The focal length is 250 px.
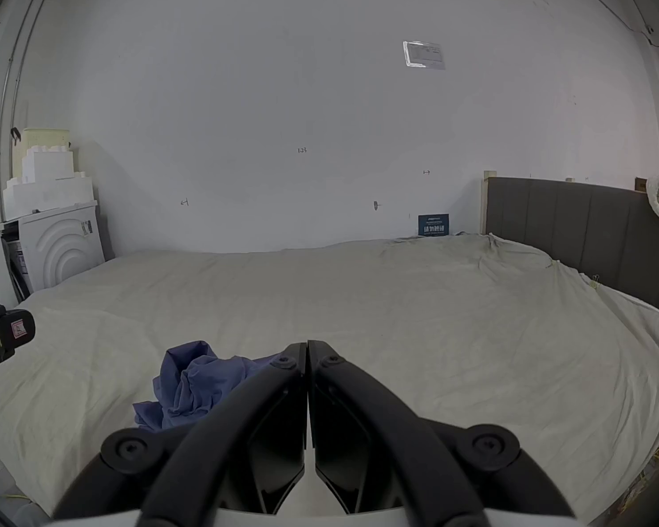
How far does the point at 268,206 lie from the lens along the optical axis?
1.179m

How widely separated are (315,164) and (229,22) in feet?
3.148

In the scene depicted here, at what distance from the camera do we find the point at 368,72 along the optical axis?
980 millimetres

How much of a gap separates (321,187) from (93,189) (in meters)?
1.488

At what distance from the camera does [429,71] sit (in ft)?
3.201

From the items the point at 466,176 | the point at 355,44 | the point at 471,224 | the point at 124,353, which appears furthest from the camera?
the point at 471,224

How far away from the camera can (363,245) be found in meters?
1.151

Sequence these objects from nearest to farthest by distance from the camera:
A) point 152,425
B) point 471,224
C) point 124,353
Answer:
point 152,425 → point 124,353 → point 471,224

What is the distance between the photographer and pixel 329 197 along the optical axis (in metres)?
1.177

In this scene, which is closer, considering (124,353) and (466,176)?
(124,353)

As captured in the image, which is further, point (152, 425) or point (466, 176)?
point (466, 176)

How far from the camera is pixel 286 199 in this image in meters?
1.173

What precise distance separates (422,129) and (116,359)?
56.79 inches

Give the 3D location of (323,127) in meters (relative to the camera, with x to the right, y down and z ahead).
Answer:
(-0.023, -0.639, 1.069)

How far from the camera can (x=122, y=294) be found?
0.656 m

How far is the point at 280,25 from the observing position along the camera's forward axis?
34.12 inches

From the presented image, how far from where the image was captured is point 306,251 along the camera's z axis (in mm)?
1119

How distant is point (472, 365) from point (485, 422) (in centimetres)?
12.6

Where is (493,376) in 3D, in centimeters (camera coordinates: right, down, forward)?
(28.4, 20.3, 35.5)

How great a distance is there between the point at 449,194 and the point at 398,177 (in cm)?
29.5

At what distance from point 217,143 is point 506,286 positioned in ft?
4.364

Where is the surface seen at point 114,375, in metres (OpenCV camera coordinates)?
(-0.407, 0.235, 0.339)

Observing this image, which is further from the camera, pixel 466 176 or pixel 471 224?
pixel 471 224
